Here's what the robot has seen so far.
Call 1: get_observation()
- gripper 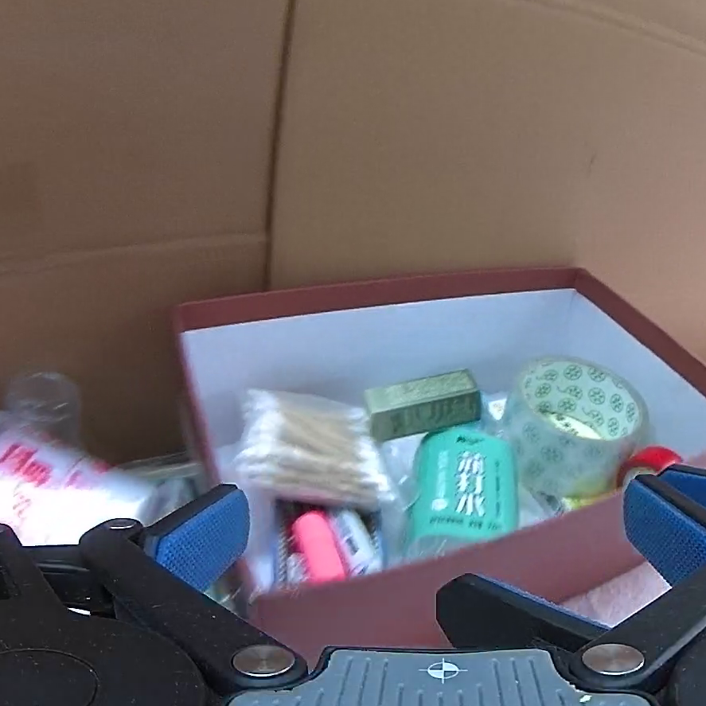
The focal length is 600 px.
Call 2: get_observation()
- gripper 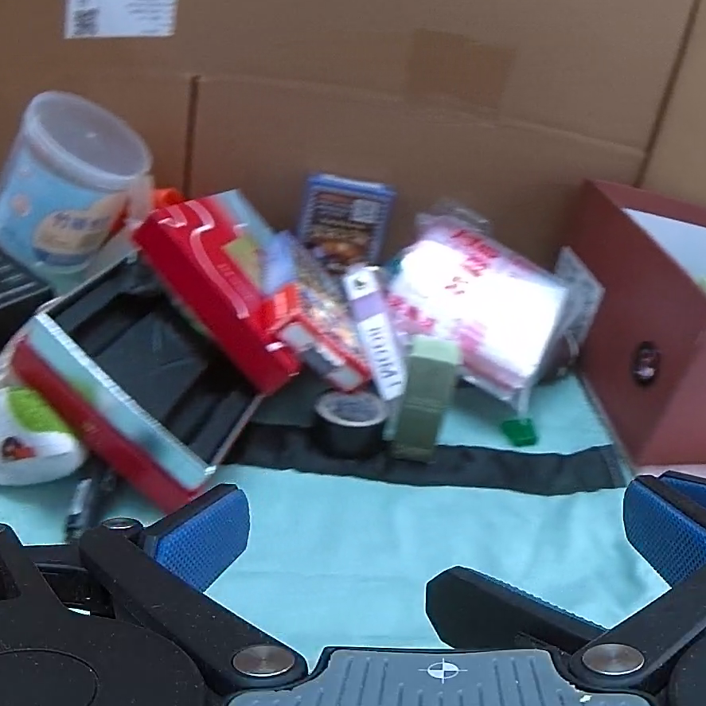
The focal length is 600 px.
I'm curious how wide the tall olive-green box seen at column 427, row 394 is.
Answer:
23 mm
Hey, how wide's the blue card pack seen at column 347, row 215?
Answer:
62 mm
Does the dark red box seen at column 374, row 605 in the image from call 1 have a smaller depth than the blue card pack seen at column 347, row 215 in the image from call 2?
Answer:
yes
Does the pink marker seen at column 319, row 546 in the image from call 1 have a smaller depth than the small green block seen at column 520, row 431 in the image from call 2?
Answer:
yes
